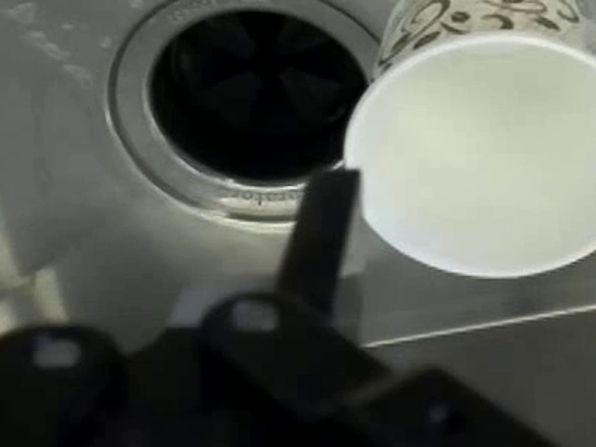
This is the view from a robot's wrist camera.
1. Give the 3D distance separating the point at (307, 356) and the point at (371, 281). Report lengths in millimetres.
They're about 390 mm apart.
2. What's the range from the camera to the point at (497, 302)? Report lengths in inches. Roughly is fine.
Depth: 20 in.
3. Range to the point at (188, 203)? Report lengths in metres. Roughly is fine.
0.48 m or so.
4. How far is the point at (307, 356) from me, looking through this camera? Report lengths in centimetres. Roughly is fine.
It's about 11 cm away.
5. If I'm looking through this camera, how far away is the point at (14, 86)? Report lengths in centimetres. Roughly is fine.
About 44 cm from the camera.
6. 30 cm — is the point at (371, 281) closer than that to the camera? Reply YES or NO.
NO.
